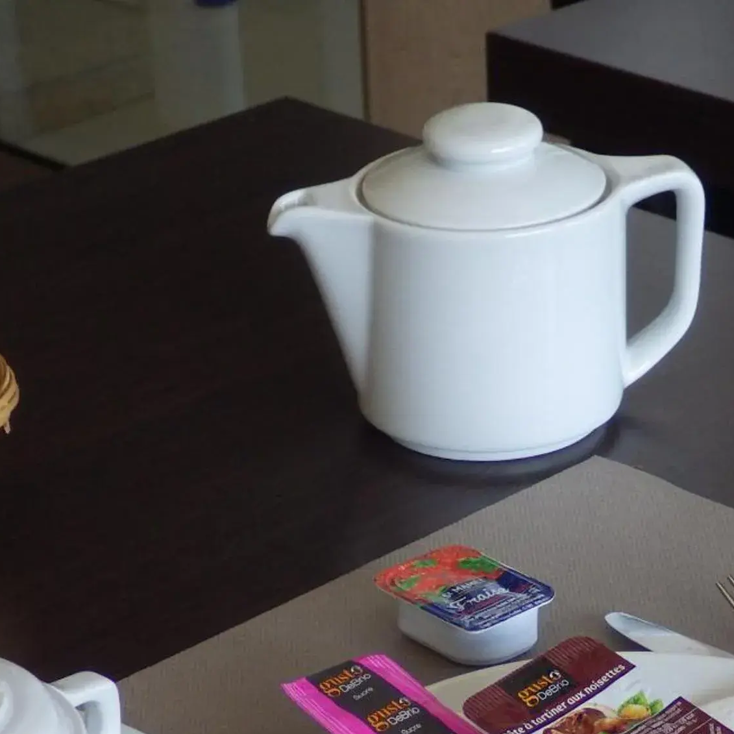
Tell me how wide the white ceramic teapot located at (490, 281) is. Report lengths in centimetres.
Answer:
Maybe 15 centimetres.
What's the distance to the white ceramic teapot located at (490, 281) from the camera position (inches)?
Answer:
Roughly 37 inches.
